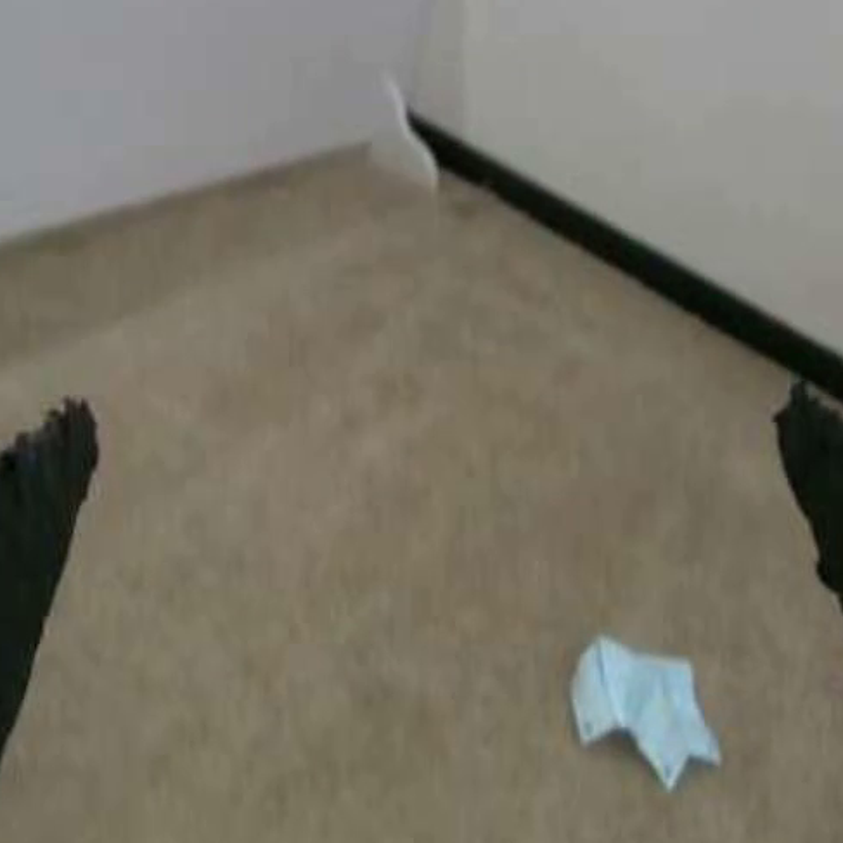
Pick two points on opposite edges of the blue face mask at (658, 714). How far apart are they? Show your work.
Real size ≈ 12.4 cm
Opposite edges: (574, 669), (719, 748)
Size in pixels = √((719 − 574)² + (748 − 669)²) = 165 px
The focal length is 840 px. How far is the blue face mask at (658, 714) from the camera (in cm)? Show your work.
Depth = focal length × real size ÷ size in pixels = 840 × 12.4 ÷ 165 = 63.1 cm
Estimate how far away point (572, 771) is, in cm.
62.2
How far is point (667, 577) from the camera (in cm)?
81.7
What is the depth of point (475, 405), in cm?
95.2
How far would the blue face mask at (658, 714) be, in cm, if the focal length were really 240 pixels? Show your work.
Depth = focal length × real size ÷ size in pixels = 240 × 12.4 ÷ 165 = 18.0 cm
